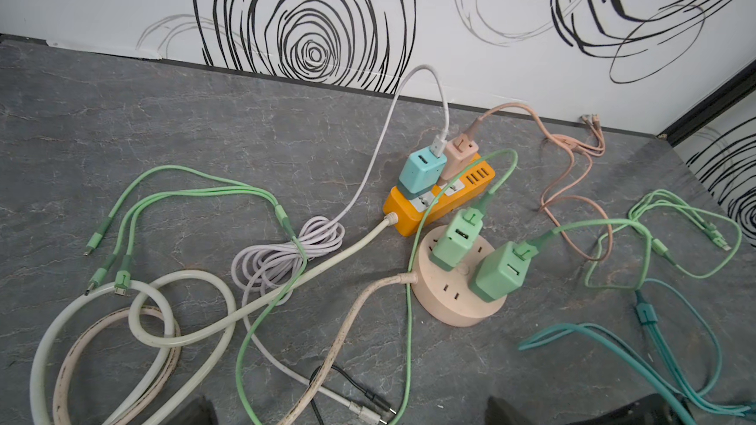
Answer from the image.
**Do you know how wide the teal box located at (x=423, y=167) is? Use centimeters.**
4.1 centimetres

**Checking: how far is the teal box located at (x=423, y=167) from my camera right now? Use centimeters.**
29.6 centimetres

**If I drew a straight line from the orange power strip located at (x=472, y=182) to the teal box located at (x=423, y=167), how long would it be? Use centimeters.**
11.0 centimetres

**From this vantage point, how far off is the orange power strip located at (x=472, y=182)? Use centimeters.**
37.0 centimetres

